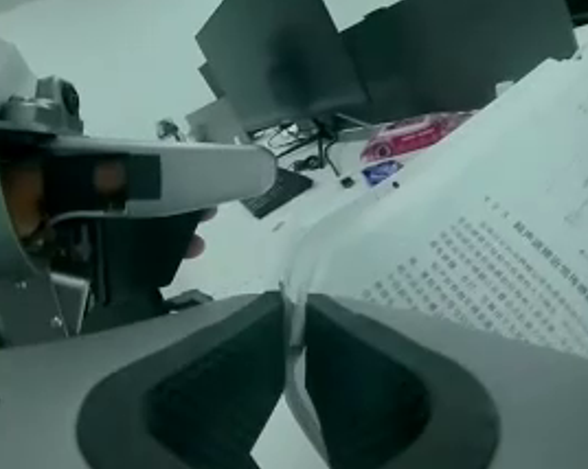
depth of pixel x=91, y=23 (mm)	2225
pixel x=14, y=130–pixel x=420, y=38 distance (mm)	617
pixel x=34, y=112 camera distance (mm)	110
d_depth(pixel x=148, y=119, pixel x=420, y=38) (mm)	2116
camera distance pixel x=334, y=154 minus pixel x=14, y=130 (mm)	633
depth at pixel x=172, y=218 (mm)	173
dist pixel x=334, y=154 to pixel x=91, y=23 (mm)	2894
